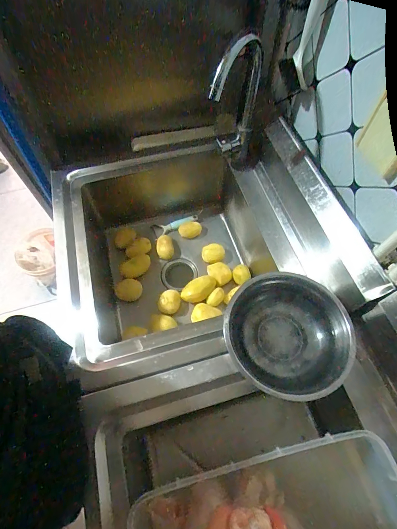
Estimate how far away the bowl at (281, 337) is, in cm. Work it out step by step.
Edges: (223, 338), (356, 338)
Physical size ≈ 24.5 cm
Size in the image = 356 - 223 = 133 px
Focal length ≈ 290 px
Distance = focal length × physical size / size in the image = 290 × 24.5 / 133 = 53.4 cm
